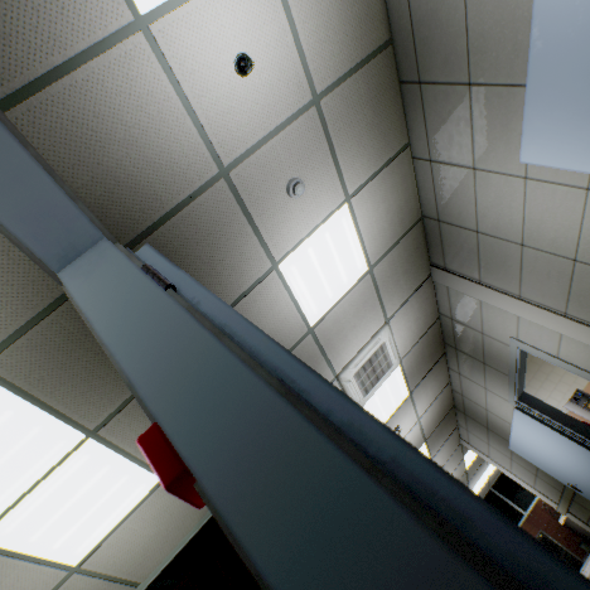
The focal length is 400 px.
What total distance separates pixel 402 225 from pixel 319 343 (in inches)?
66.2

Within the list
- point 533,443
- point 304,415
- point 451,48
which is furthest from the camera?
point 533,443

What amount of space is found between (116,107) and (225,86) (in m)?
0.75

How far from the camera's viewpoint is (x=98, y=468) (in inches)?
129

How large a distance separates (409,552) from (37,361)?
281cm

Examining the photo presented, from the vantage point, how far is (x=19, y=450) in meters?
2.80

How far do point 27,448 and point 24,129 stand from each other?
211 centimetres

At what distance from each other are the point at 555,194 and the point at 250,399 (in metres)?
3.70

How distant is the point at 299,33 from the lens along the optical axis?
115 inches

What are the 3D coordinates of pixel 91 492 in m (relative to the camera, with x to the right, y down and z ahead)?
(-1.67, 1.62, 3.32)

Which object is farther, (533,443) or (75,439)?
(533,443)

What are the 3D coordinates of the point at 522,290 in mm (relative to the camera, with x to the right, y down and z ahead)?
(2571, -50, 4550)

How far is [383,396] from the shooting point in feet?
20.0

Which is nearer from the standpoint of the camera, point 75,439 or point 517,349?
point 75,439

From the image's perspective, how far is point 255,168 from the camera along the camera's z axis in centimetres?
313

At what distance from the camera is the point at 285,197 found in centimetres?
343

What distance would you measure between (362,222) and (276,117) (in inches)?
60.2

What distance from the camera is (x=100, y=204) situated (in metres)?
2.52

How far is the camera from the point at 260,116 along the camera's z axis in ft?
9.79

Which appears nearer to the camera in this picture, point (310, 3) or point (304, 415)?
point (304, 415)

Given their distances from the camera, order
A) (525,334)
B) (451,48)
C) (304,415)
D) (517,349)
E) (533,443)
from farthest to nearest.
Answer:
(533,443) → (517,349) → (525,334) → (451,48) → (304,415)

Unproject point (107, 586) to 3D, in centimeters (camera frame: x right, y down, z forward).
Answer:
(-178, 278, 387)

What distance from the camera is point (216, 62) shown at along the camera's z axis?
2.63 meters
